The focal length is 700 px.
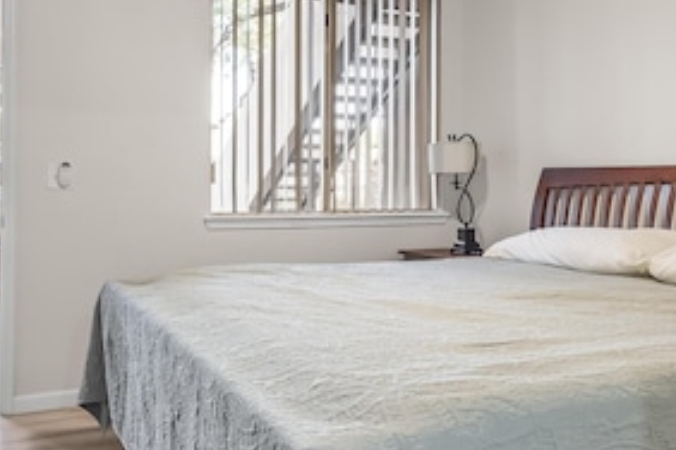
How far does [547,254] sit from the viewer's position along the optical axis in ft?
10.3

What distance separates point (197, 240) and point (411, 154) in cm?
152

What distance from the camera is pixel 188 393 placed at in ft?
5.39

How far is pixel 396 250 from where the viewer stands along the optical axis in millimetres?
4302

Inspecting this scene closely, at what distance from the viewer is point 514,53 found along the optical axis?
13.2ft

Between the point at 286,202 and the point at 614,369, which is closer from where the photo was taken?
the point at 614,369

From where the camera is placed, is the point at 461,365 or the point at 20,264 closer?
the point at 461,365

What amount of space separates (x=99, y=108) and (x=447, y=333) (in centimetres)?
239

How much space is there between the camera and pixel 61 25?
333cm

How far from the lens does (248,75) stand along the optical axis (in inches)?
153

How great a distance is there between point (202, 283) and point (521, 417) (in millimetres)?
1576

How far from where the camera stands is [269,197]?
4.03 metres

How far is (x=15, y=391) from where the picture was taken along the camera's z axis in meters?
3.32

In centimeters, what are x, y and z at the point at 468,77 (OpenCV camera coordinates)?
(83, -96, 443)

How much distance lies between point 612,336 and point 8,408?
9.12 feet

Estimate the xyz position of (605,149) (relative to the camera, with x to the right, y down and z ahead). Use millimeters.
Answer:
(1329, -384, 3475)

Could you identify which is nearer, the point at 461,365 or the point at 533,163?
the point at 461,365

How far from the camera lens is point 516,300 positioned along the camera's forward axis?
224 cm

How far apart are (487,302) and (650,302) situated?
50 cm

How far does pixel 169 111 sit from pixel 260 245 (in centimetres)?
88

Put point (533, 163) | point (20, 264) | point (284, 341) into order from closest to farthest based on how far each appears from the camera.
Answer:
point (284, 341)
point (20, 264)
point (533, 163)

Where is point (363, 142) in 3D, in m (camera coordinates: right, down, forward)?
(0.15, -0.52, 4.32)

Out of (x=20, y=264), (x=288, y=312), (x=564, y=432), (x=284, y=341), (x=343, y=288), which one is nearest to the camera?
(x=564, y=432)
